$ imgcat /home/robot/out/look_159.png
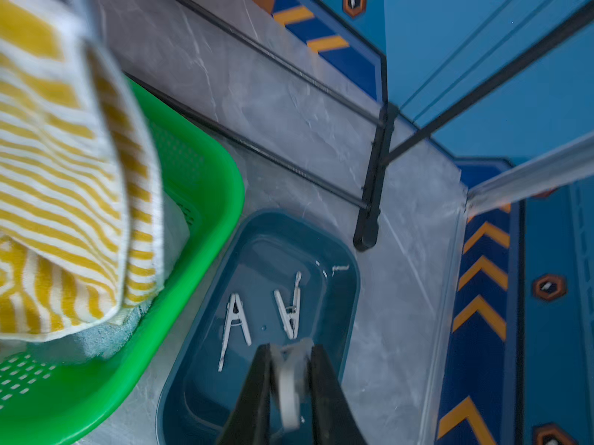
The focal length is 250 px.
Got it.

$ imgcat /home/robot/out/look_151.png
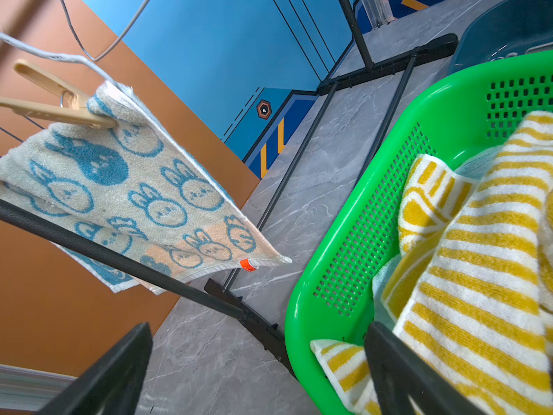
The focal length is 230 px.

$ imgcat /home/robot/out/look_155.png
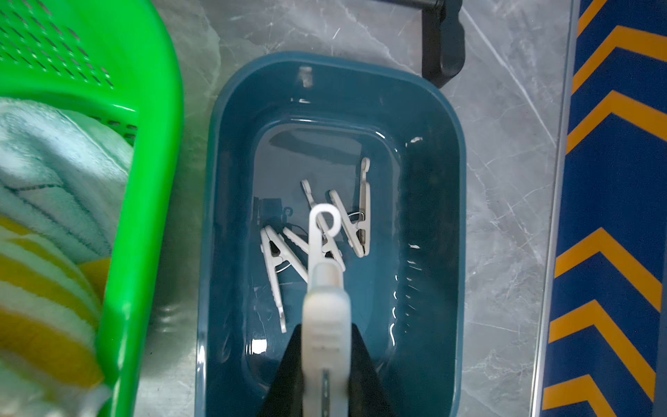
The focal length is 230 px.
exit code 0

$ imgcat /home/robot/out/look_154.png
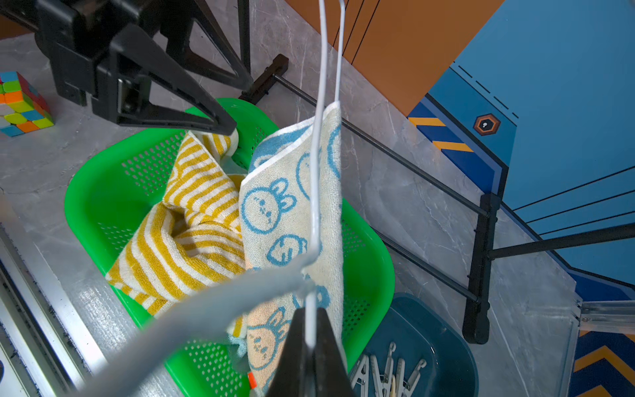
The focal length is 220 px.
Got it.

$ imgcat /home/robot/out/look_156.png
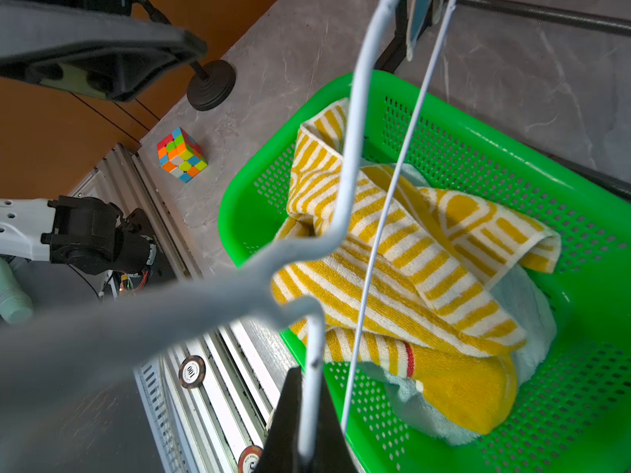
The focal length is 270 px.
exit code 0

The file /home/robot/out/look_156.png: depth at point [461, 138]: 10.4 in
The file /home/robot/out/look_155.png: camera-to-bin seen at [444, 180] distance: 7.0 in
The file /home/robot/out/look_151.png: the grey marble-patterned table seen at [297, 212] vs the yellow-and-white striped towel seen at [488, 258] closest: The yellow-and-white striped towel
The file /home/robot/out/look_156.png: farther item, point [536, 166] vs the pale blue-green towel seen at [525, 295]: The pale blue-green towel seen at [525, 295]
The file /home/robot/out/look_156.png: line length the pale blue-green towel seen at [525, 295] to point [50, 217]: 21.6 in
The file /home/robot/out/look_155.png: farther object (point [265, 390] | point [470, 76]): Point [470, 76]
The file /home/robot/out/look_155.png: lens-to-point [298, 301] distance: 7.7 in
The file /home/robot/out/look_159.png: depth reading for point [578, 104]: 16.0 in
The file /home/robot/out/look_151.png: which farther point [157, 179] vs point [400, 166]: Point [400, 166]
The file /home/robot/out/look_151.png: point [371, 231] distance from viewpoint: 11.8 in
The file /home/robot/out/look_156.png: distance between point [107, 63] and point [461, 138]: 11.1 in
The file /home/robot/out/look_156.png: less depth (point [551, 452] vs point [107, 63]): Point [107, 63]
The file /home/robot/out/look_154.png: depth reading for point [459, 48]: 17.0 in
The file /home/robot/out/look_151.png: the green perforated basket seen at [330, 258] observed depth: 10.9 in
